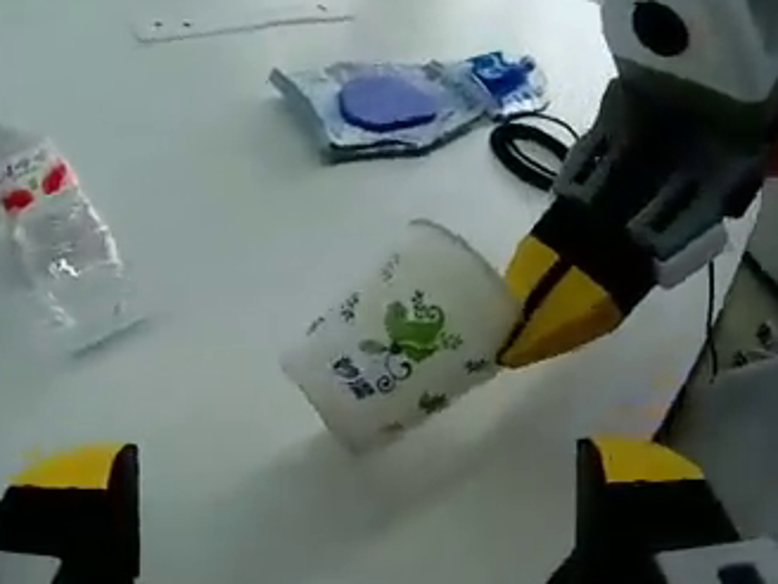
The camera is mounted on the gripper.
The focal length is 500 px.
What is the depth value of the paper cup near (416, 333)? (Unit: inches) Estimated at 6.7 in.
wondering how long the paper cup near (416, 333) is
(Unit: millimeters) Best guess, 81 mm.
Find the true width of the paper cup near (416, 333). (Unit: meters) I'd estimate 0.056 m.
